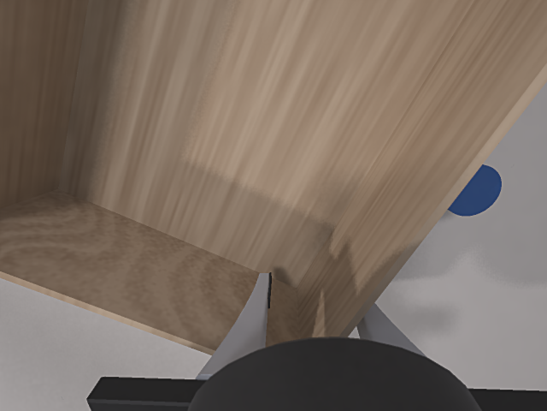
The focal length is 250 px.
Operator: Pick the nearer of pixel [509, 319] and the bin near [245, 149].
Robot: The bin near [245, 149]
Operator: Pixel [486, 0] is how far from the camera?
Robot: 8.1 cm
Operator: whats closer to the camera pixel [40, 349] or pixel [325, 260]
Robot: Pixel [325, 260]
